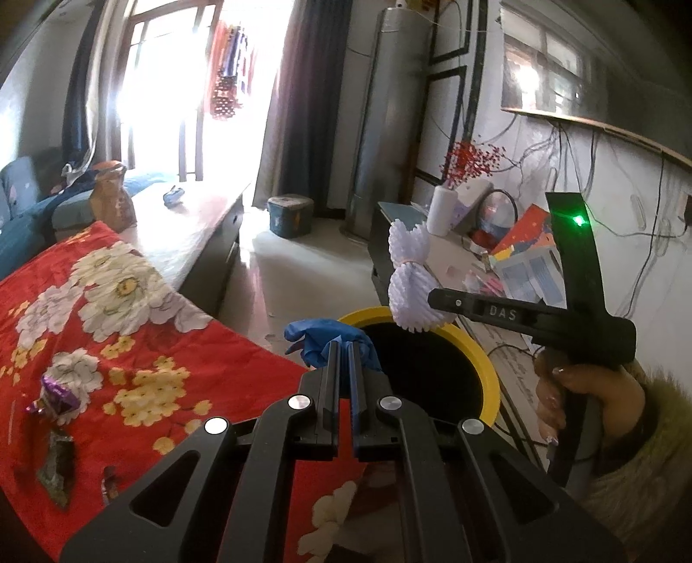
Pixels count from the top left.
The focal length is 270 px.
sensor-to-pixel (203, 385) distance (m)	0.206
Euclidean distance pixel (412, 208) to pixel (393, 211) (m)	0.170
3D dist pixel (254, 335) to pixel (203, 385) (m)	0.868
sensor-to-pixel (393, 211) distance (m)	1.211
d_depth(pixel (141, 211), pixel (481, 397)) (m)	0.600
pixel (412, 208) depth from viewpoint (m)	1.315
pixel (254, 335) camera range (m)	1.032
